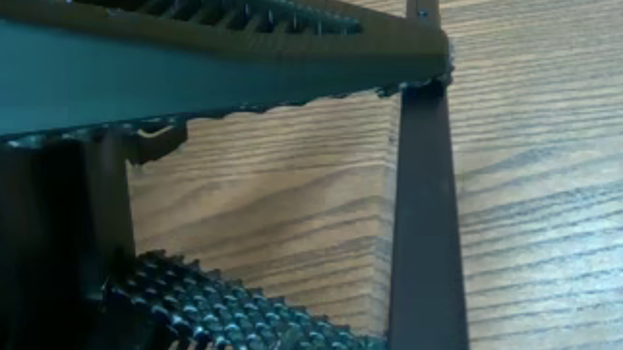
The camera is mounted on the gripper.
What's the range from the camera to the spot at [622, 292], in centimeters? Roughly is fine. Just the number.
28
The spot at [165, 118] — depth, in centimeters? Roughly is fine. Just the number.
9
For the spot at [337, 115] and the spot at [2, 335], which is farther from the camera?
spot at [337, 115]
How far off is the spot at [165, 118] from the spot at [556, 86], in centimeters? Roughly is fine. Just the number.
27
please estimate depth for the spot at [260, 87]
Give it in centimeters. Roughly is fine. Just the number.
10
